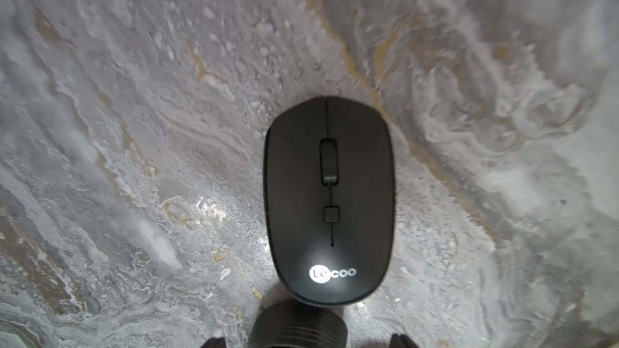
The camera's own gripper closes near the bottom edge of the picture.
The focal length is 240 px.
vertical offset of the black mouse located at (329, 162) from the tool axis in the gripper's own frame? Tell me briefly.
0.061 m up in the tool frame.
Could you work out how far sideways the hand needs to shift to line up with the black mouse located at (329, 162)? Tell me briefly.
About 0.008 m to the right, I think.
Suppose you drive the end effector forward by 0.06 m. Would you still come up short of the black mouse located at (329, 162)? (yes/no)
no
